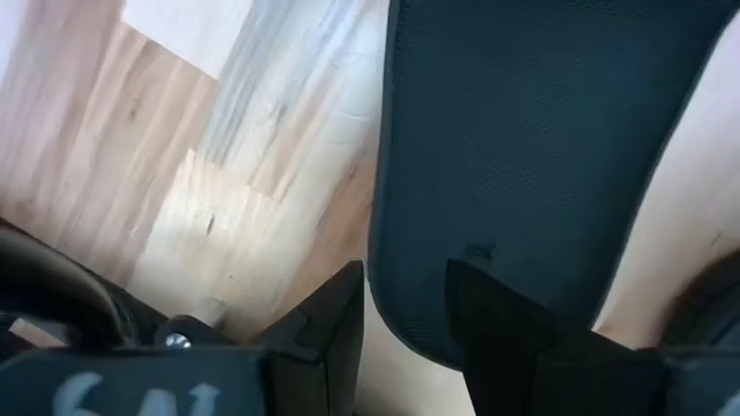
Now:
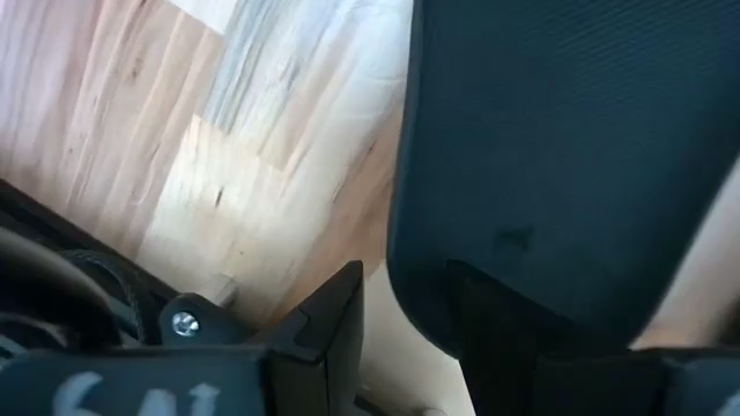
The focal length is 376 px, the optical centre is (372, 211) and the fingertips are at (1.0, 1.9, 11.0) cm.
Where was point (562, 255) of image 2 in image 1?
[521, 266]
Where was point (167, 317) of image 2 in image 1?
[160, 338]
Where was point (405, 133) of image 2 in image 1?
[382, 156]
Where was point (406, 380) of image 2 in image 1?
[390, 396]
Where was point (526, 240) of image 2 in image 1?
[490, 254]
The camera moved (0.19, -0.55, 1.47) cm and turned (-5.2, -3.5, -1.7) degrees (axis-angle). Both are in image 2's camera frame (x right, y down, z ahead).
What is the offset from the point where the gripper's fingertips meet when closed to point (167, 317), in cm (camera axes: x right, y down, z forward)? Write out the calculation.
Same point in image 1: (160, 338)
Lens distortion: small
Without the rotation = (160, 338) rotated by (5.2, 3.5, 1.7) degrees = (191, 292)
Shift in y = 292 - 317 = -25 px
Pixels from centre = 292 - 211 = 81 px
Depth = (focal length · move down - pixels from centre · move ahead) / shift = (376 · (-0.55) - 81 · 1.47) / (-25) = (-206.8 - 119.07) / (-25) = -325.87 / (-25) = 13.0 cm
Right of the camera = (x - centre x) · depth / focal length = (167 - 372) · 13.0 / 376 = -7.1 cm
Down from the camera = (y - centre y) · depth / focal length = (317 - 211) · 13.0 / 376 = 3.7 cm
From the fingertips = (right, down, depth) - fingertips = (-7.1, 3.7, 13.0) - (1.0, 1.9, 11.0) = (-8.1, 1.8, 2.0) cm
Between the fingers? no
